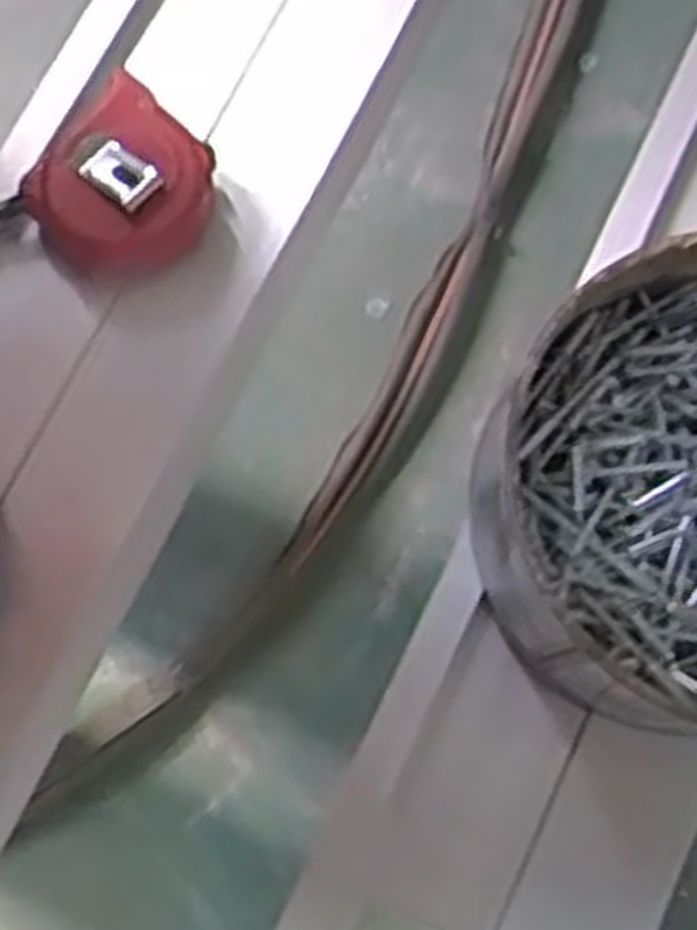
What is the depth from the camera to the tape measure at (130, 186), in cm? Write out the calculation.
Edge pixels: (183, 124), (65, 266)
True span across the line of sight ~ 7.4 cm
Apparent span = sqrt((183 - 65)**2 + (266 - 124)**2) = 185 px
Focal length ~ 1280 px
Distance from the camera = focal length * true span / apparent span = 1280 * 7.4 / 185 = 51.2 cm
